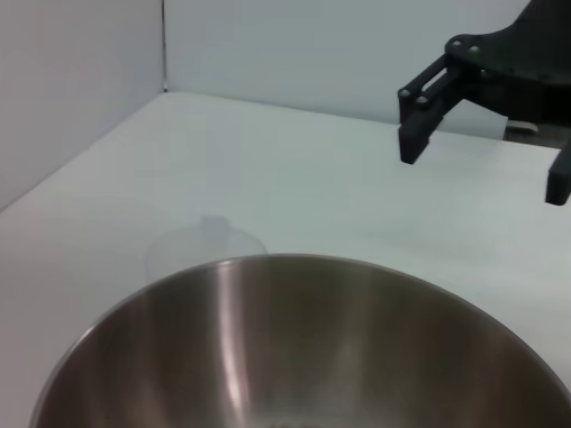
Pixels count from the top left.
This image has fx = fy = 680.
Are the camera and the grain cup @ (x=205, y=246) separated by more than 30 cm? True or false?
true
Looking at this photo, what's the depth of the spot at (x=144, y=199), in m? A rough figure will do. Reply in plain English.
In camera coordinates, the spot at (x=144, y=199) has a depth of 0.59 m.
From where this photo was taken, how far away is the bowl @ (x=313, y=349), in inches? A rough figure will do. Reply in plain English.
Seen from the camera, the bowl @ (x=313, y=349) lies at a depth of 15 in.
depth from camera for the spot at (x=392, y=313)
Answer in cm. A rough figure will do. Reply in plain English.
The z-distance from the camera to the spot at (x=392, y=313) is 36 cm.
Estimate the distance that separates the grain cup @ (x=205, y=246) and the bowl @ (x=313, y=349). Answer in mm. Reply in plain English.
The straight-line distance between the grain cup @ (x=205, y=246) and the bowl @ (x=313, y=349) is 181 mm.
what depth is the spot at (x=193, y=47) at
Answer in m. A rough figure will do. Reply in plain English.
The estimated depth of the spot at (x=193, y=47) from the camera is 0.78 m.
